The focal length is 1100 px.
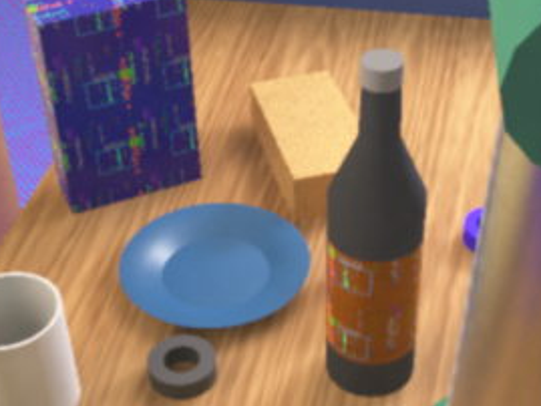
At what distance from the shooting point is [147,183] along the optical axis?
3.763 feet

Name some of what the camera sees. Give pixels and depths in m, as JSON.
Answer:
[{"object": "bottle", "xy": [375, 242], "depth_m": 0.817}, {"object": "mug", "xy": [23, 372], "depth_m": 0.852}]

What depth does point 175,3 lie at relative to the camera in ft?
3.423

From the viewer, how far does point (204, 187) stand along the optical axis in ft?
3.809

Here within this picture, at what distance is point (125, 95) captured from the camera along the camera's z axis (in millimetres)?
1077

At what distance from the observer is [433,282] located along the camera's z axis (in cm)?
103.2

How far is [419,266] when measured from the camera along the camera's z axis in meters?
0.857

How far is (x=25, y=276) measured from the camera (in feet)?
2.955
